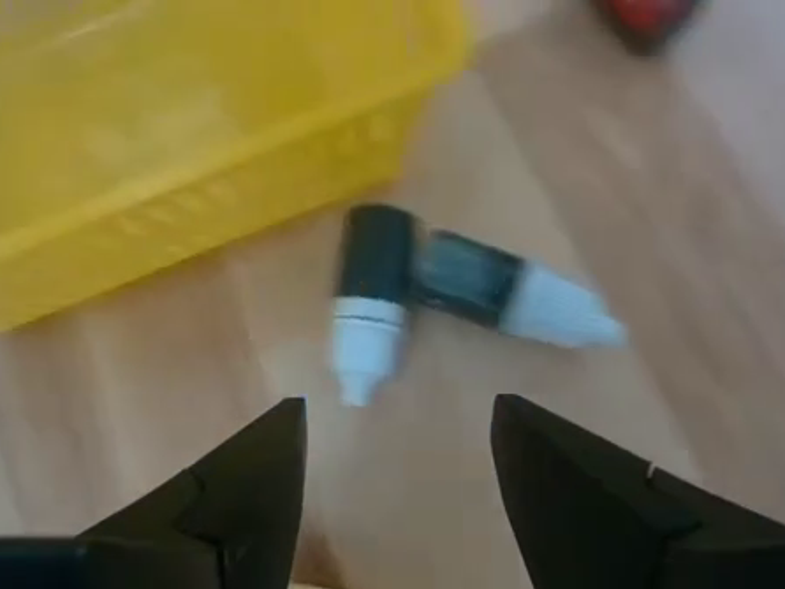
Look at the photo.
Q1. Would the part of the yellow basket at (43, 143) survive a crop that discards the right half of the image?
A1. Yes.

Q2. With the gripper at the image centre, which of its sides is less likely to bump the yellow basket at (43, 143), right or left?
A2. Right.

